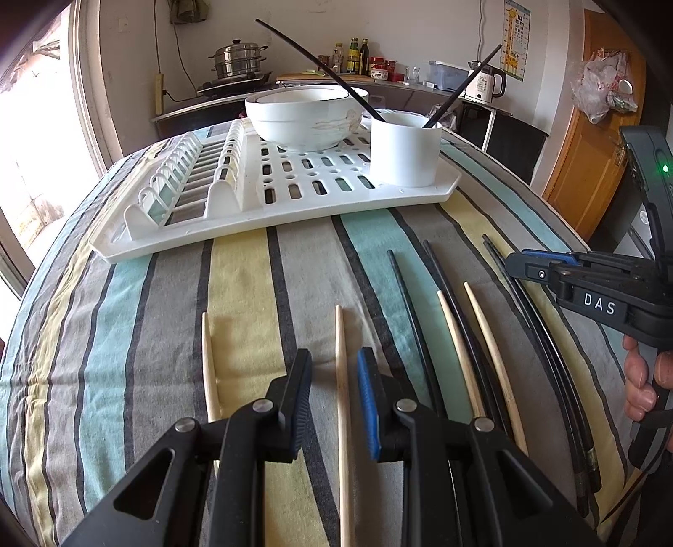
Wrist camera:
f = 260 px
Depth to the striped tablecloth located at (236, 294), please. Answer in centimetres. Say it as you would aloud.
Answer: Sixteen centimetres.
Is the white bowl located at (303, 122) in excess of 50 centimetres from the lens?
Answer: No.
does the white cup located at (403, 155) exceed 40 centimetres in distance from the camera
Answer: No.
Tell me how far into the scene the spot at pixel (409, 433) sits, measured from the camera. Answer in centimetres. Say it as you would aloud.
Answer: Seven centimetres.
